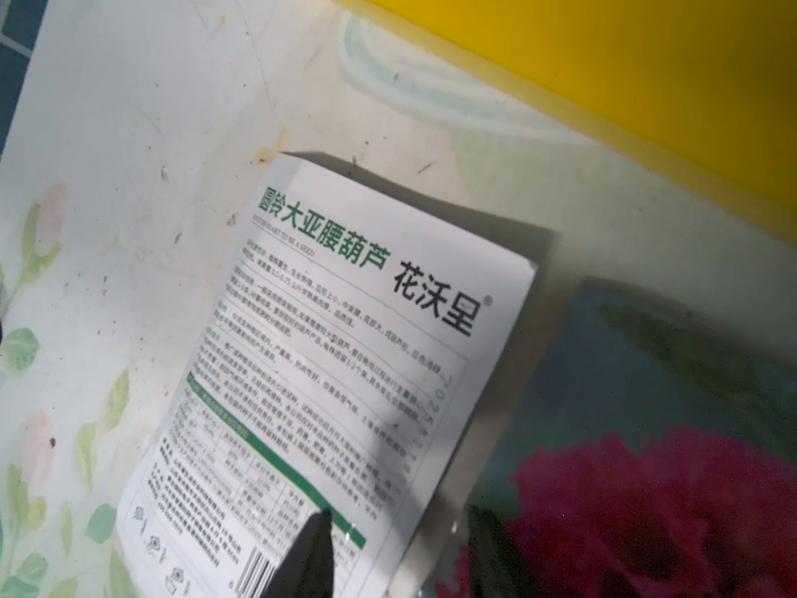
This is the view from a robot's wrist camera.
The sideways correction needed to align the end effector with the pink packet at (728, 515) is 7 cm to the right.
